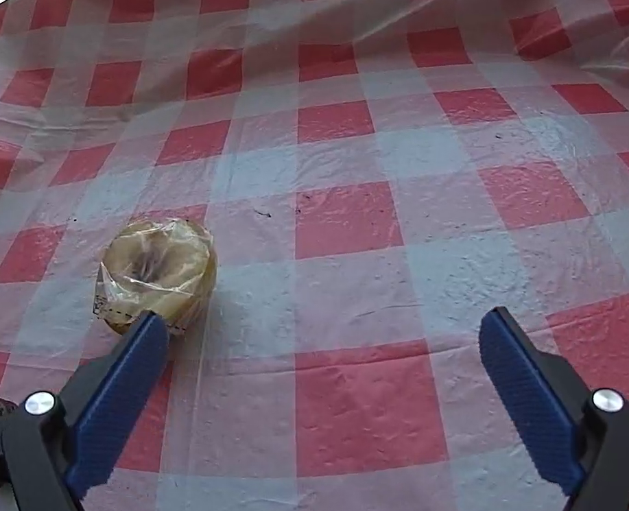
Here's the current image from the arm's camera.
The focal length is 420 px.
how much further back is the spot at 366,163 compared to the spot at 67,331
Estimated 0.062 m.

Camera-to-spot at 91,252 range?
Approximately 0.248 m.

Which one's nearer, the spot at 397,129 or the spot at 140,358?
The closer one is the spot at 140,358.

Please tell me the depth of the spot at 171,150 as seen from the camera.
The spot at 171,150 sits about 0.320 m away.

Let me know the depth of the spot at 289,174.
It's about 0.271 m away.

